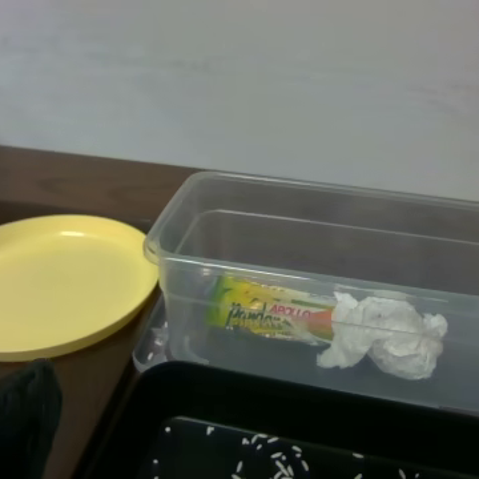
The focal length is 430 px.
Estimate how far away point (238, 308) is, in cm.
26.8
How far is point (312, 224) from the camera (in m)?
0.36
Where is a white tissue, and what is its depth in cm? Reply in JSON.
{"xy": [381, 330], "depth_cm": 26.0}
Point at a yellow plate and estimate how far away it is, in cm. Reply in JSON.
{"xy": [41, 285], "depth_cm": 36.5}
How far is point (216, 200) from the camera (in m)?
0.35
